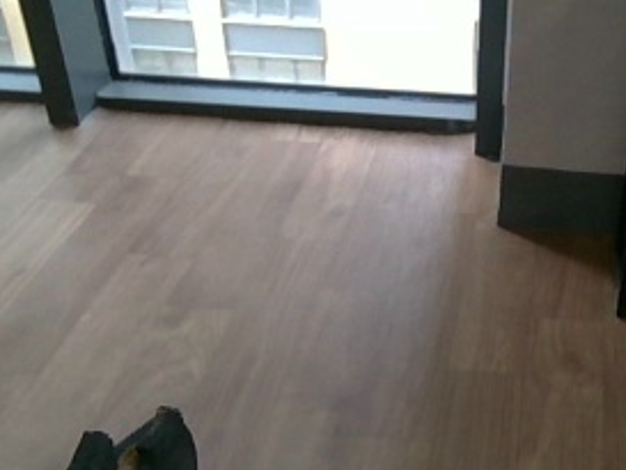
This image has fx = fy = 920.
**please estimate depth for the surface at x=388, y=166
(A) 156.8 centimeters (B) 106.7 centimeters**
A

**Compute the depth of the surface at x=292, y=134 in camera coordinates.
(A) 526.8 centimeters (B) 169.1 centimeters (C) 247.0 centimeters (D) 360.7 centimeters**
B

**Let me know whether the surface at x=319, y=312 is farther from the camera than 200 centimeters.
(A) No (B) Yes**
A

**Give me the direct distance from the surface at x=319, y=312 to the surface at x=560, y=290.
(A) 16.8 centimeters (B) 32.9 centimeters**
B

